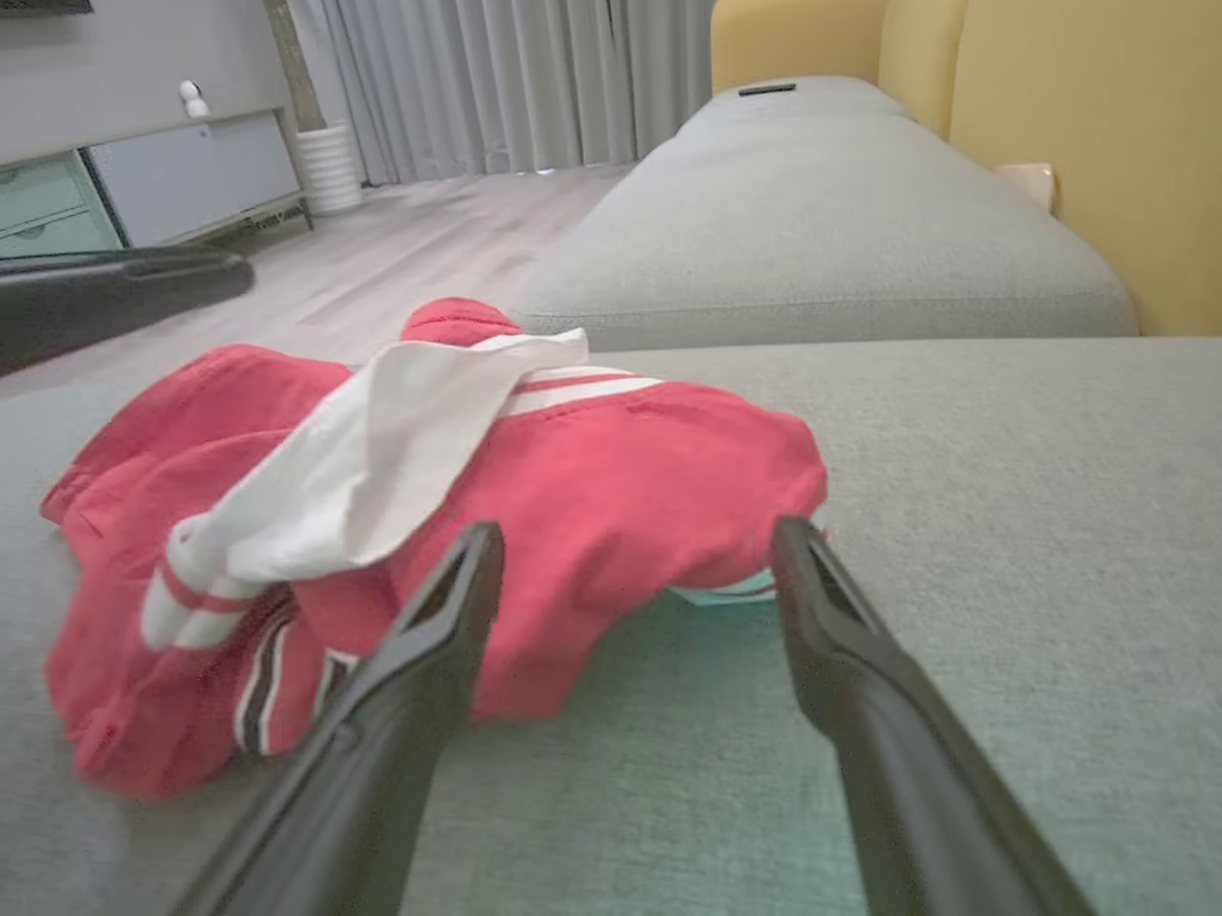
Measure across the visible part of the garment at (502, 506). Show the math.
Real size ≈ 22.4 cm
Edges: (75, 596), (813, 442)
Size in the image = √((813 − 75)² + (596 − 442)²) = 754 px
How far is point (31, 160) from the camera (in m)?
1.779
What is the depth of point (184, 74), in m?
2.649
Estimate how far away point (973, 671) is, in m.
0.169
